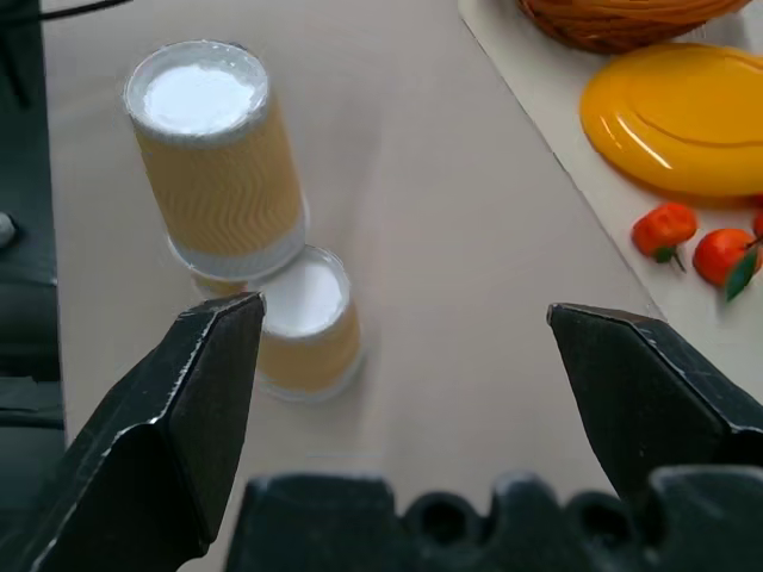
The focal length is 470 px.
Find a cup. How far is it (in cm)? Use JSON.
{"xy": [199, 100], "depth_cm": 17.6}
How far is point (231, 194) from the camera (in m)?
0.190
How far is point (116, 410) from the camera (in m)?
0.058
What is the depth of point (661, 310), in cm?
33.2
